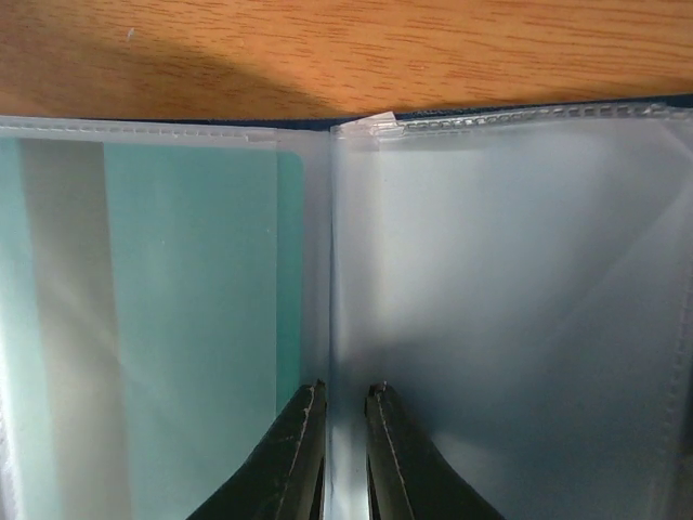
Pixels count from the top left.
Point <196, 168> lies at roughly 4 inches from the camera.
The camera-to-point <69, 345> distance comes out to 4 inches.
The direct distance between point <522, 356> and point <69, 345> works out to 4 inches.
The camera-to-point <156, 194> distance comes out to 4 inches.
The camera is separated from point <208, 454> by 4 inches.
